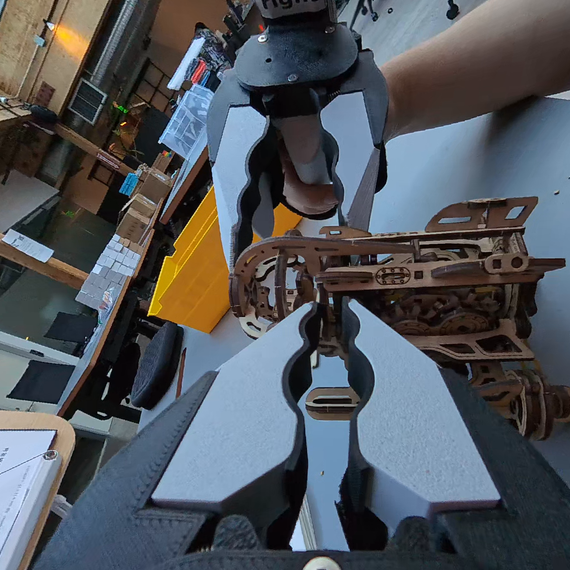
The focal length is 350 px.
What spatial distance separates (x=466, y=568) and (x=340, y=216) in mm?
151

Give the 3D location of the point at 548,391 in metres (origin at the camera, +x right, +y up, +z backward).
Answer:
(0.102, -0.041, -0.118)

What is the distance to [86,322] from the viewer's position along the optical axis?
3971 mm

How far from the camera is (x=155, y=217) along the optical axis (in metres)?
4.80

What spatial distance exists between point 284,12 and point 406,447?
0.827 feet

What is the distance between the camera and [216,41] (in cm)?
504.6

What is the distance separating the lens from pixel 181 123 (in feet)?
7.47

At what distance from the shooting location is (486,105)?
28.2cm

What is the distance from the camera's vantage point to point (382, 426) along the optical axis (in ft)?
0.24

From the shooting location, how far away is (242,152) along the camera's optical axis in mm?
206

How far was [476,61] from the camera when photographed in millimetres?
265

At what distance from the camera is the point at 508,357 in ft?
0.40

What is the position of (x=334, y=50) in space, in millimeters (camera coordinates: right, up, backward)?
(31, 129, -219)

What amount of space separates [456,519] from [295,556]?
29 mm

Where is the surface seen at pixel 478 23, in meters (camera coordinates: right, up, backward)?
(0.142, 0.183, -0.264)
